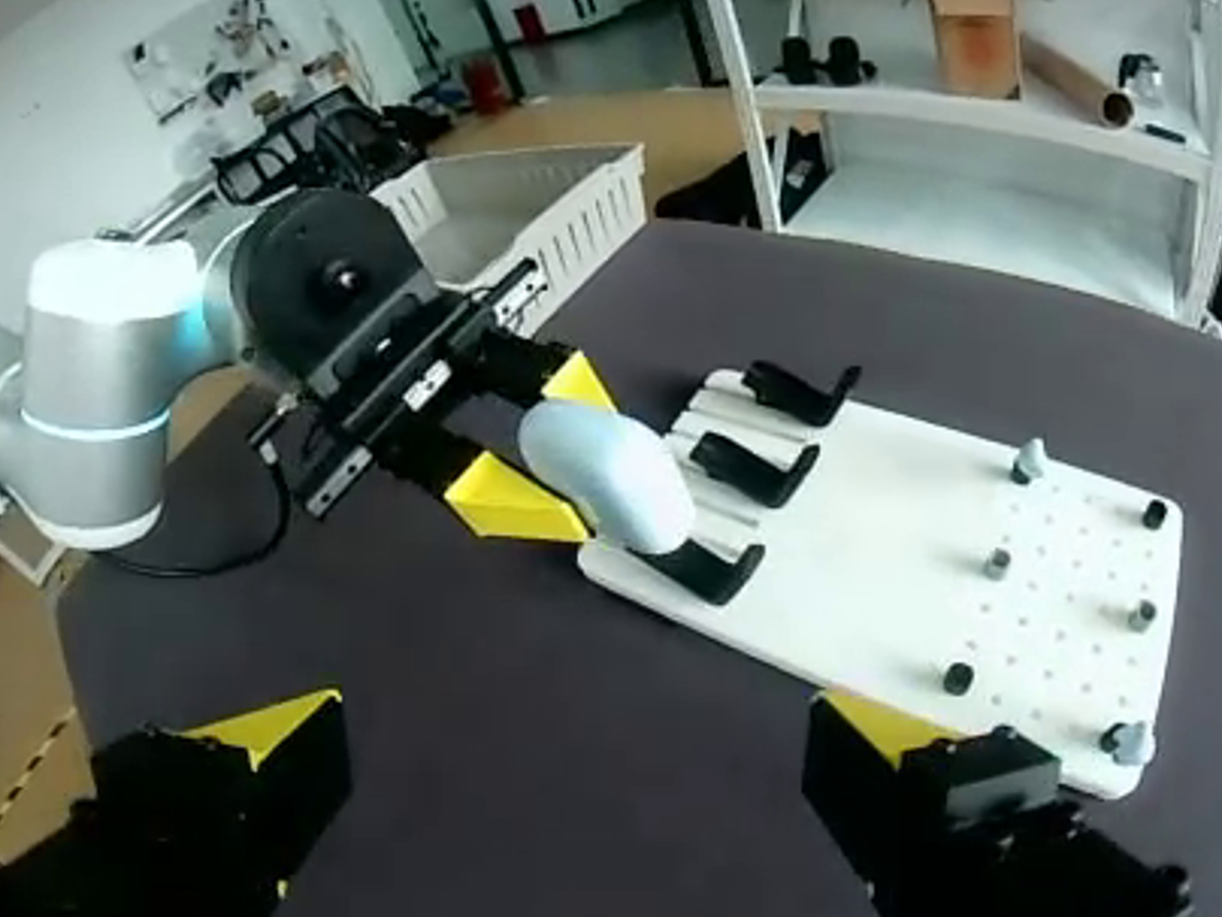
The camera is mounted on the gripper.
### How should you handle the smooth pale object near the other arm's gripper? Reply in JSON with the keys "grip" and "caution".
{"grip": "close the fingers gently on opposite sides", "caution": "its smooth curved surface could slip, so hold it steady and avoid squeezing too hard"}

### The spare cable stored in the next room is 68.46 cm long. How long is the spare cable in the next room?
The spare cable is 68.46 cm long.

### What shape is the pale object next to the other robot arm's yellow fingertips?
It is a smooth, rounded oval.

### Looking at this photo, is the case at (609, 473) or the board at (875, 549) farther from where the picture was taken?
the board

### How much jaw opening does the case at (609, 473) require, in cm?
approximately 2.8 centimeters

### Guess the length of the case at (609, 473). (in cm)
approximately 5.6 centimeters

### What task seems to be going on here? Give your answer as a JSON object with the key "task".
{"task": "a robot arm seems to be placing a smooth pale object on a white board with black brackets and pegs, or picking it up from there"}

